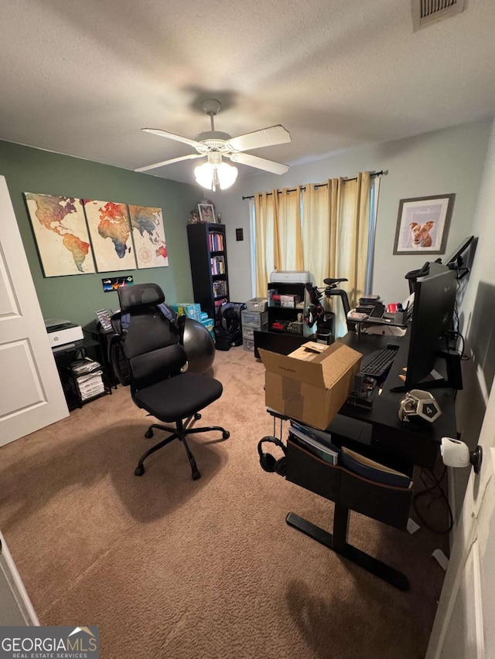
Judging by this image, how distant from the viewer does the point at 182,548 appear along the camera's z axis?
1289mm

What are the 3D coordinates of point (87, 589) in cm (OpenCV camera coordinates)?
(-72, 117, 115)

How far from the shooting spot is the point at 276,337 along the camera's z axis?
3289 millimetres

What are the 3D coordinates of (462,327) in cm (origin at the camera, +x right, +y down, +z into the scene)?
(166, -2, 198)

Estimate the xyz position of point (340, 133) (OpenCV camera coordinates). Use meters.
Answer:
(0.86, -1.82, 2.38)

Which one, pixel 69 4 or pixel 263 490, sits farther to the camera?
pixel 263 490

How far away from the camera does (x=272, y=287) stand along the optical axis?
3.42 meters

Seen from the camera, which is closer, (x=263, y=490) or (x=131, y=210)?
(x=263, y=490)

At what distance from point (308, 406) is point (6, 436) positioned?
2.51 metres

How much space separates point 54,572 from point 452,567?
1.66m

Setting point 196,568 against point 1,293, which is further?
point 1,293

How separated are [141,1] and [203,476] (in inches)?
94.0

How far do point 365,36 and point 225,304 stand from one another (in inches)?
124

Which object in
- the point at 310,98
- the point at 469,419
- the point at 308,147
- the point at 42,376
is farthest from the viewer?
the point at 308,147

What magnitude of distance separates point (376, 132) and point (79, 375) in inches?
144

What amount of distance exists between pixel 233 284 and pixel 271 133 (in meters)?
2.77

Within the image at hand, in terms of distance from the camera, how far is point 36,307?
215cm

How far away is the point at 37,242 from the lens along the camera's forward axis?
2453 mm

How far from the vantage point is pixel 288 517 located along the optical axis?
140 centimetres

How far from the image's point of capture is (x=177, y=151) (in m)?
2.55

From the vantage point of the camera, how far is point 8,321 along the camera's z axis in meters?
2.01

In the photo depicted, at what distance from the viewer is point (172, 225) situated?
363 centimetres

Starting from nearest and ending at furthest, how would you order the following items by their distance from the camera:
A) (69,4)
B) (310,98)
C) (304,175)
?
(69,4) < (310,98) < (304,175)
